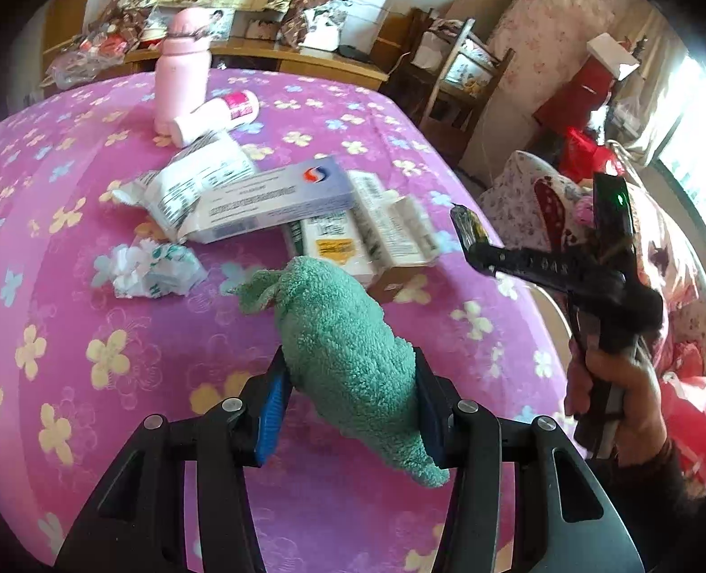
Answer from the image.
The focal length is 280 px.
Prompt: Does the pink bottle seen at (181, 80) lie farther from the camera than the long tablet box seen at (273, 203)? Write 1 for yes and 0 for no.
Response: 1

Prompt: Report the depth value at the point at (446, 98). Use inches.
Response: The point at (446, 98) sits about 46 inches away.

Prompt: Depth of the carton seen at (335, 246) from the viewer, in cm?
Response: The carton seen at (335, 246) sits about 18 centimetres away.

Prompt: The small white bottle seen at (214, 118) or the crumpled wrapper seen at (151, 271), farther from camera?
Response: The small white bottle, I'd say.

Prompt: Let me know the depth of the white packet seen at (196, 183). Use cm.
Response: 19 centimetres from the camera.

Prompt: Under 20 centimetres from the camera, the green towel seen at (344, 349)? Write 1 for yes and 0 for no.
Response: 1

